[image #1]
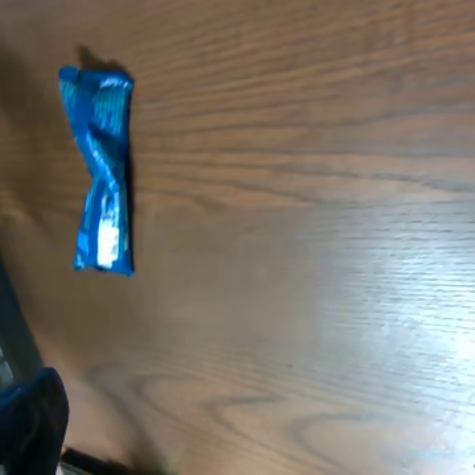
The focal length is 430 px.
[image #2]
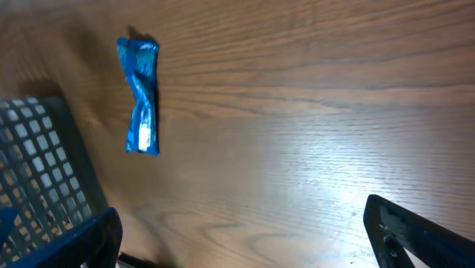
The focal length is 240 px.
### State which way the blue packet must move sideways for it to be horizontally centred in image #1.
Right

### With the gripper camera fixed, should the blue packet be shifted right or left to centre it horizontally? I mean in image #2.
Right

